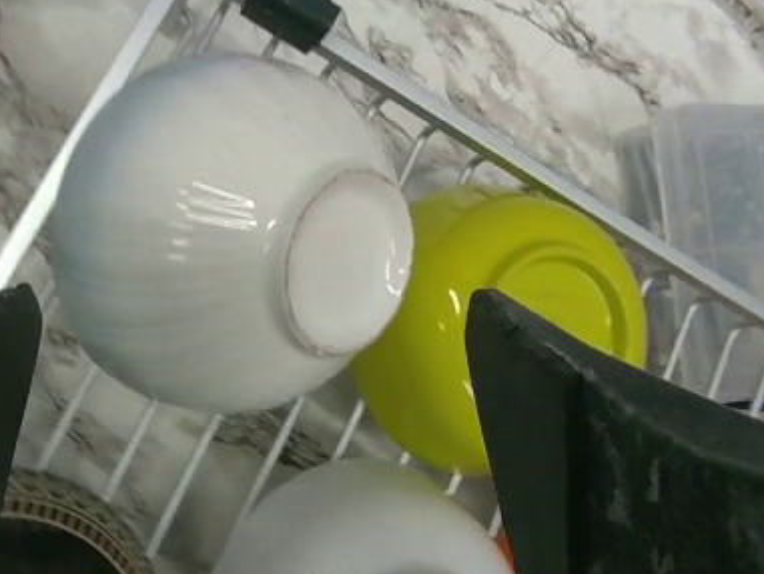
### From fingertips to the lime-yellow bowl @ (528, 245), what's the distance?
I estimate 14.9 centimeters.

### How far away along the pointing direction is the white bowl @ (229, 221) from the gripper fingertips?
I'd say 5.1 centimeters.

### How big is the sideways gap from the hand to the white bowl @ (229, 221), and which way?
About 0.7 centimeters to the left, I think.

